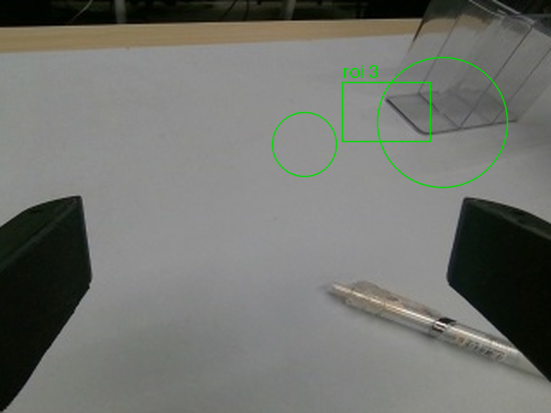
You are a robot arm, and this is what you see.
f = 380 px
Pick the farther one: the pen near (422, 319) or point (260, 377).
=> The pen near (422, 319).
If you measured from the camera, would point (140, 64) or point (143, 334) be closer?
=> Point (143, 334).
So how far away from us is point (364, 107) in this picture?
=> 351mm.
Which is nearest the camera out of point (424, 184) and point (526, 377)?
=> Point (526, 377).
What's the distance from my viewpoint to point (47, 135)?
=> 245mm.
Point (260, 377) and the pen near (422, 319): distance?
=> 95mm.
